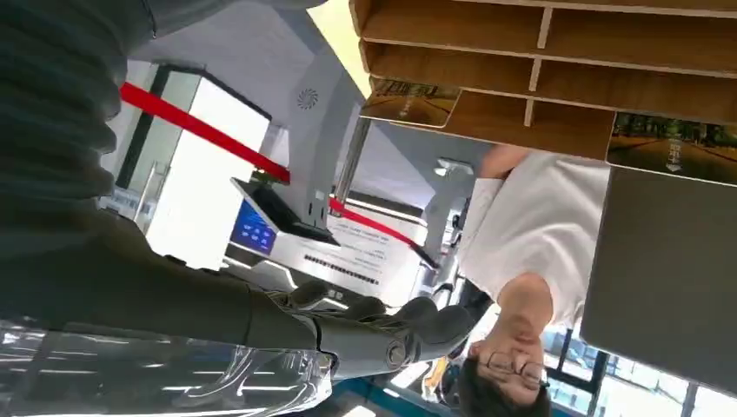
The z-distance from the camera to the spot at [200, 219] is 350.2 centimetres.
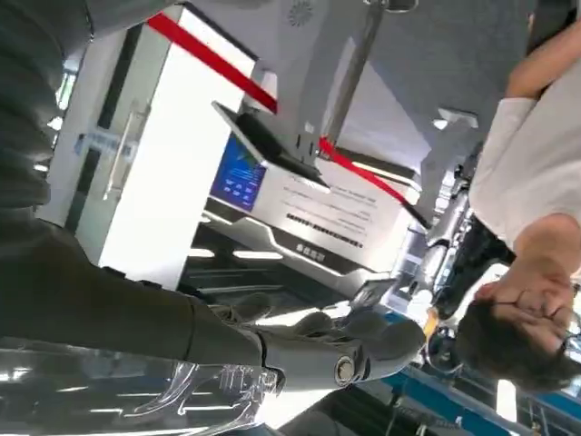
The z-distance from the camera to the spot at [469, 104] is 301.2 centimetres.
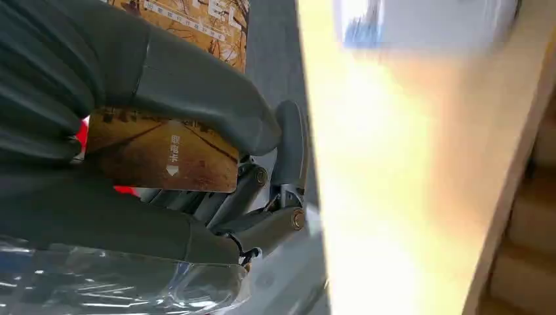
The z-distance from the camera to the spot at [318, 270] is 154.3 centimetres.
